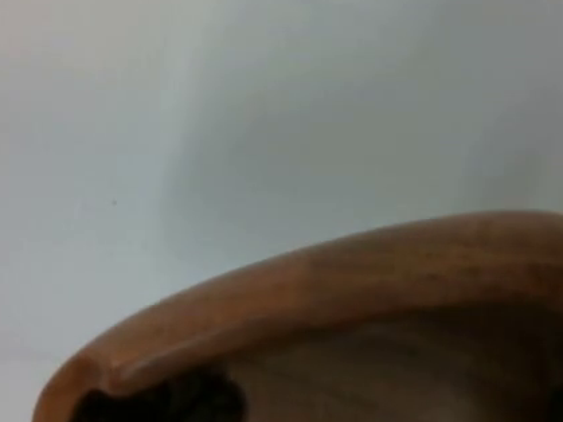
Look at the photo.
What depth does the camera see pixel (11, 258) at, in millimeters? 231 mm.
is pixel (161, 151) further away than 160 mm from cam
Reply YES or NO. YES.
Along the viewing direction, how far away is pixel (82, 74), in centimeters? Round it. 23 cm.
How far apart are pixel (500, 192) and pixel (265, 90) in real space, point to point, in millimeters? 70 mm.
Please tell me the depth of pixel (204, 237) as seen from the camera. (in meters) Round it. 0.23 m.
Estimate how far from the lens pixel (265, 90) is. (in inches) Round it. 9 in.
